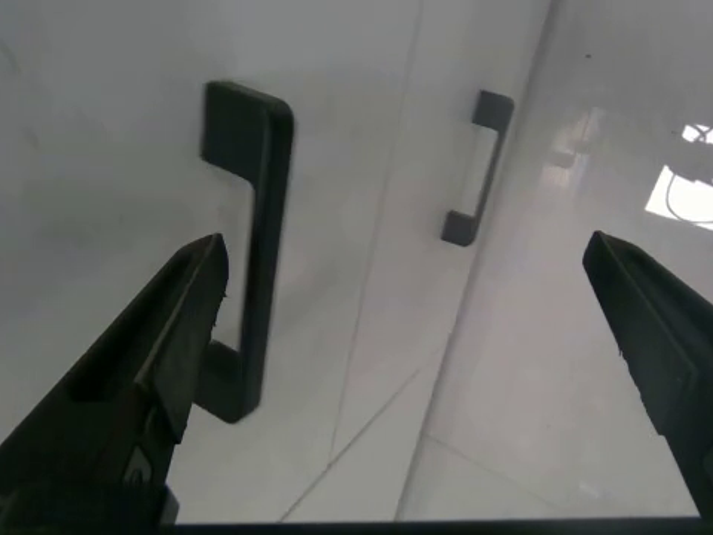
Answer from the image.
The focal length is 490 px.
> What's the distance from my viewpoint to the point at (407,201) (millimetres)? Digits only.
282
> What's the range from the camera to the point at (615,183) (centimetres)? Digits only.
48.5
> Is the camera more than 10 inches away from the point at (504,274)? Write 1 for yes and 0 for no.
1
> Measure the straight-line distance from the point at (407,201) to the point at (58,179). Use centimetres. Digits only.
19.5
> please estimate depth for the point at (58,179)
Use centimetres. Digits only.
11.5
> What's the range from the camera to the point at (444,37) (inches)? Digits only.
9.8
